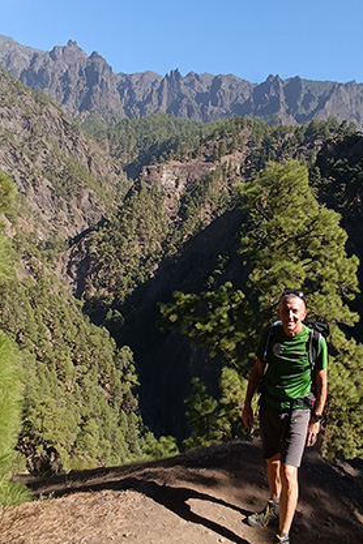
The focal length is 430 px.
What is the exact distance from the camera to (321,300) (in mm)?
8513

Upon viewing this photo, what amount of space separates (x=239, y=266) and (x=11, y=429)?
62.6 metres

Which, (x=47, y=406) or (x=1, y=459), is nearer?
(x=1, y=459)

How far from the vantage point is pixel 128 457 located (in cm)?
5734

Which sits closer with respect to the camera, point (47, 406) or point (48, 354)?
point (47, 406)

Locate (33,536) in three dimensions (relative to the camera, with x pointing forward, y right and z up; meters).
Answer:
(3.14, -1.11, -1.99)

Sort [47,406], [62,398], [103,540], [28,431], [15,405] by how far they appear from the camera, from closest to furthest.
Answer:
1. [103,540]
2. [15,405]
3. [28,431]
4. [47,406]
5. [62,398]

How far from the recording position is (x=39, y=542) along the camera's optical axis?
9.91 ft

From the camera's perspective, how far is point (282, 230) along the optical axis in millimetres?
9159

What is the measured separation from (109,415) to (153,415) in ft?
35.0

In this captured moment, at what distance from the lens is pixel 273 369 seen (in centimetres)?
315

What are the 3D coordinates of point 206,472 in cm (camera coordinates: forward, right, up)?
(464, 28, -224)

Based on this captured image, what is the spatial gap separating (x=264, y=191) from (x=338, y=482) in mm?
6193

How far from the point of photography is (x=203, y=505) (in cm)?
374

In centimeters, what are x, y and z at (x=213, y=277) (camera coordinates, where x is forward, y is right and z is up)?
(7355, 555, -102)

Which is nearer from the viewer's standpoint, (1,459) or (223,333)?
(1,459)

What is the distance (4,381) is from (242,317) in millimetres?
6517

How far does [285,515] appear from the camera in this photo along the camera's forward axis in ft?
9.67

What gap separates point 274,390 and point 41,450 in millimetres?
28829

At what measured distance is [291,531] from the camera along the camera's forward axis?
350 centimetres

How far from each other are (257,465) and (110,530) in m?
2.41

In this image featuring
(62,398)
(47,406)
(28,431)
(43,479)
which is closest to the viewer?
(43,479)

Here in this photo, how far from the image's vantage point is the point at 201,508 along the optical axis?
3677mm
